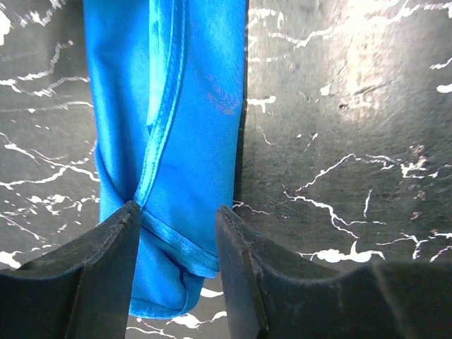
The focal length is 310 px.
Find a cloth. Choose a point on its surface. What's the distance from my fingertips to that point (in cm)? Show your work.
Where the fingertips would meet: at (176, 208), depth ≈ 14.9 cm
Cloth: at (167, 45), depth ≈ 15.8 cm
Forward = object depth − fingertip depth = 15.8 − 14.9 = 0.9 cm
Right of the fingertips ≈ -0.5 cm
Down from the fingertips ≈ -8.4 cm
Straight-line distance = √(forward² + right² + down²) = √(0.9² + (-0.5)² + (-8.4)²) = 8.5 cm
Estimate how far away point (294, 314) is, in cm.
5.2
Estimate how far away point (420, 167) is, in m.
0.161
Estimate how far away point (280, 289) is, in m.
0.053
